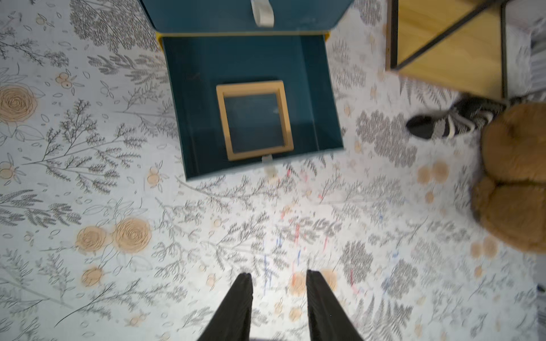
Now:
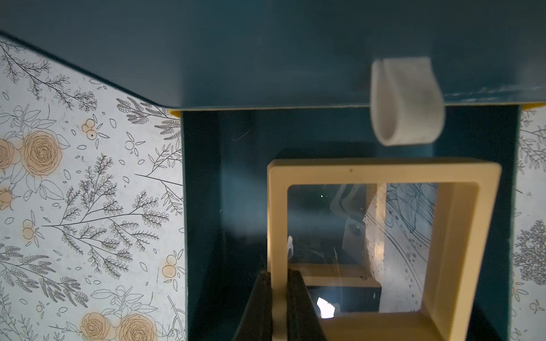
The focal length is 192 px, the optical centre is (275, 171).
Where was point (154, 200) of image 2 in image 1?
[133, 129]
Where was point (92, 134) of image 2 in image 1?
[67, 84]
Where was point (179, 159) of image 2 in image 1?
[149, 97]
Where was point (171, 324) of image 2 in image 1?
[161, 218]
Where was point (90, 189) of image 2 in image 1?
[71, 127]
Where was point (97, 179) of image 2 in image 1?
[77, 118]
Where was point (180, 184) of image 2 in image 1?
[153, 114]
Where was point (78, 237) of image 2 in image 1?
[63, 168]
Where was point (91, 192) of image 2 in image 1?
[72, 130]
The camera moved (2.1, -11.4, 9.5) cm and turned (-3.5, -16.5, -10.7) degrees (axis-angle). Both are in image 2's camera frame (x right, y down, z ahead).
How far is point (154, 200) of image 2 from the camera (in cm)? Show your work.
Match in image 1: (133, 129)
Lens distortion: small
Without the rotation = (133, 129) rotated by (3.5, 16.5, 10.7) degrees = (213, 106)
Disparity in y = 106 − 200 = -94 px
Pixels from centre = 106 − 171 = -65 px
Depth = (focal length × move down − pixels from centre × move ahead) / disparity = (192 × (-11.4) − (-65) × 9.5) / (-94) = (-2188.8 − (-617.5)) / (-94) = -1571.3 / (-94) = 16.7 cm
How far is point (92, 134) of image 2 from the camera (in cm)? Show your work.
Match in image 1: (67, 84)
Lens distortion: small
Without the rotation = (67, 84) rotated by (3.5, 16.5, 10.7) degrees = (172, 63)
Disparity in x = 172 − 92 = 80 px
Pixels from centre = 172 − 275 = -103 px
Depth = (focal length × move right − pixels from centre × move ahead) / disparity = (192 × 2.1 − (-103) × 9.5) / 80 = (403.2 − (-978.5)) / 80 = 1381.7 / 80 = 17.3 cm
